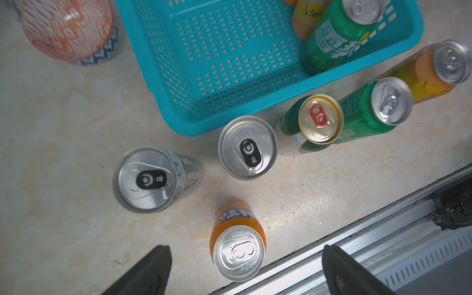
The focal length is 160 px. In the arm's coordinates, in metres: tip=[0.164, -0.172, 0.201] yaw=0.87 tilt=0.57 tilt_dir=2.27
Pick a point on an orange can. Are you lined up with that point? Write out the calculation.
Orange can: at (238, 244)
Going straight down, the gripper lands at: (233, 210)
Error right in the picture ≈ 0.004 m
Error up in the picture ≈ -0.028 m
Picture right, in the arm's axes = (cos(yaw), sin(yaw)) = (cos(0.87), sin(0.87)) = (0.645, 0.764)
Picture up, in the arm's axes = (-sin(yaw), cos(yaw)) = (-0.764, 0.645)
Move = error right × picture right + error up × picture up = 0.004 × (0.645, 0.764) + (-0.028) × (-0.764, 0.645) = (0.024, -0.015) m
Target = tip + move = (0.164, -0.172) + (0.024, -0.015) = (0.188, -0.187) m
Distance to move = √(0.024² + (-0.015)²) = 0.028 m
Lined up (within 0.02 m)? 0.028 ≥ 0.02, so no
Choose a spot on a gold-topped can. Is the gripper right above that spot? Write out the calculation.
Gold-topped can: at (308, 127)
Going straight down, the gripper lands at: (233, 210)
Error right in the picture ≈ 0.085 m
Error up in the picture ≈ 0.087 m
Picture right, in the arm's axes = (cos(yaw), sin(yaw)) = (cos(0.87), sin(0.87)) = (0.645, 0.764)
Picture up, in the arm's axes = (-sin(yaw), cos(yaw)) = (-0.764, 0.645)
Move = error right × picture right + error up × picture up = 0.085 × (0.645, 0.764) + 0.087 × (-0.764, 0.645) = (-0.012, 0.121) m
Target = tip + move = (0.164, -0.172) + (-0.012, 0.121) = (0.152, -0.051) m
Distance to move = √((-0.012)² + 0.121²) = 0.122 m
Lined up (within 0.02 m)? 0.122 ≥ 0.02, so no
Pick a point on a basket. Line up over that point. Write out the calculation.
Basket: at (217, 51)
Going straight down, the gripper lands at: (233, 210)
Error right in the picture ≈ -0.024 m
Error up in the picture ≈ 0.240 m
Picture right, in the arm's axes = (cos(yaw), sin(yaw)) = (cos(0.87), sin(0.87)) = (0.645, 0.764)
Picture up, in the arm's axes = (-sin(yaw), cos(yaw)) = (-0.764, 0.645)
Move = error right × picture right + error up × picture up = -0.024 × (0.645, 0.764) + 0.240 × (-0.764, 0.645) = (-0.199, 0.136) m
Target = tip + move = (0.164, -0.172) + (-0.199, 0.136) = (-0.035, -0.036) m
Distance to move = √((-0.199)² + 0.136²) = 0.241 m
Lined up already (within 0.02 m)? 0.241 ≥ 0.02, so no
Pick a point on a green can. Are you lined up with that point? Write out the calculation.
Green can: at (348, 22)
Going straight down, the gripper lands at: (233, 210)
Error right in the picture ≈ 0.135 m
Error up in the picture ≈ 0.207 m
Picture right, in the arm's axes = (cos(yaw), sin(yaw)) = (cos(0.87), sin(0.87)) = (0.645, 0.764)
Picture up, in the arm's axes = (-sin(yaw), cos(yaw)) = (-0.764, 0.645)
Move = error right × picture right + error up × picture up = 0.135 × (0.645, 0.764) + 0.207 × (-0.764, 0.645) = (-0.071, 0.237) m
Target = tip + move = (0.164, -0.172) + (-0.071, 0.237) = (0.093, 0.065) m
Distance to move = √((-0.071)² + 0.237²) = 0.247 m
Lined up (within 0.02 m)? 0.247 ≥ 0.02, so no
